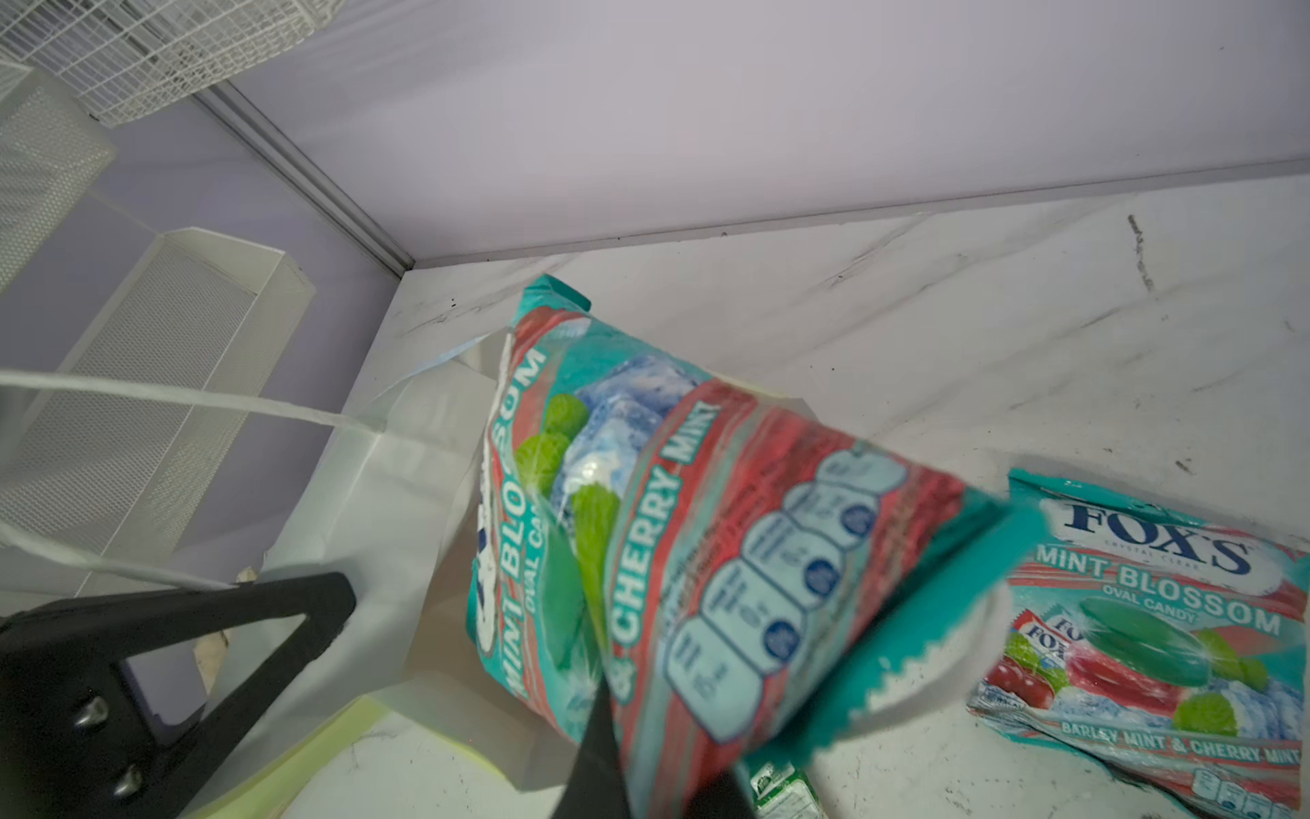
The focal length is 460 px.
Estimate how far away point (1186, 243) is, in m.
0.349
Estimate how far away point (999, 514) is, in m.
0.067
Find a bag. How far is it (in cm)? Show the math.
Location: (1153, 667)
Endpoints: (1127, 777), (1181, 514)
Size in pixels = √((1181 − 1127)² + (777 − 514)²) = 268 px
Physical size ≈ 13.8 cm
Distance = focal length × physical size ÷ size in pixels = 460 × 13.8 ÷ 268 = 23.7 cm
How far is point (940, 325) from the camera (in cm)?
38.8
